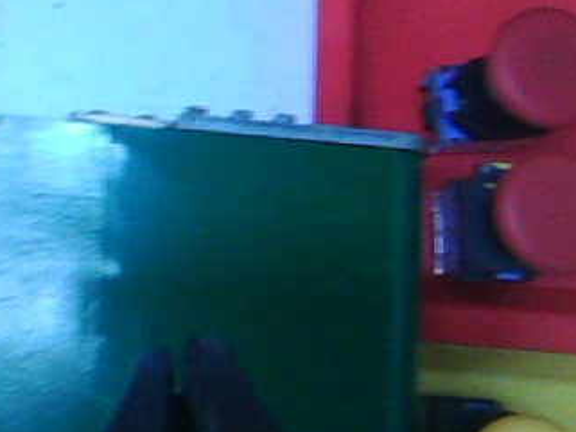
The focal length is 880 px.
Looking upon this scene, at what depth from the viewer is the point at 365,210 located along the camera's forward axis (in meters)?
0.28

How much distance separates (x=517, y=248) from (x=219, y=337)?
0.307ft

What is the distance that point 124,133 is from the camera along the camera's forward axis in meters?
0.26

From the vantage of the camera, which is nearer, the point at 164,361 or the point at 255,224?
the point at 164,361

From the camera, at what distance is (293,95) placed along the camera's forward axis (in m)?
0.35

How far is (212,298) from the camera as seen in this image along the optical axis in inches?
10.39

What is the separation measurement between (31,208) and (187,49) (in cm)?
11.4

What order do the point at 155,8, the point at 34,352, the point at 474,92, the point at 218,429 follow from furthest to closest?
the point at 155,8 > the point at 474,92 > the point at 34,352 > the point at 218,429

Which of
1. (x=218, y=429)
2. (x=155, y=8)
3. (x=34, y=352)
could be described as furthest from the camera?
(x=155, y=8)

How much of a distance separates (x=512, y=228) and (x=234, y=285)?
0.09 m

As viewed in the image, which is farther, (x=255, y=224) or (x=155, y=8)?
(x=155, y=8)

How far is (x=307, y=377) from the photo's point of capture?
268mm

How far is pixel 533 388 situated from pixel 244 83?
15.8cm

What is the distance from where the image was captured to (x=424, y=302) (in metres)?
0.32

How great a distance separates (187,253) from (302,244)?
35 mm

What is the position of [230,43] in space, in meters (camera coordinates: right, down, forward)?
(-0.022, -0.068, 0.347)

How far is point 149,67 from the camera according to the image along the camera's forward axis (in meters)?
0.34

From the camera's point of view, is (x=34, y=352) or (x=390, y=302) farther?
(x=390, y=302)

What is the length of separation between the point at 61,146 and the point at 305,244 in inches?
3.13

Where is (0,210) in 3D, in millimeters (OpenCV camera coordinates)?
(-85, -1, 254)

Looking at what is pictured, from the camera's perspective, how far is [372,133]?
0.28m

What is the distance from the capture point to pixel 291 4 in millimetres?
353

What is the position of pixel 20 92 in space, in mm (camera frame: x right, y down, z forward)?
(-102, -48, 329)
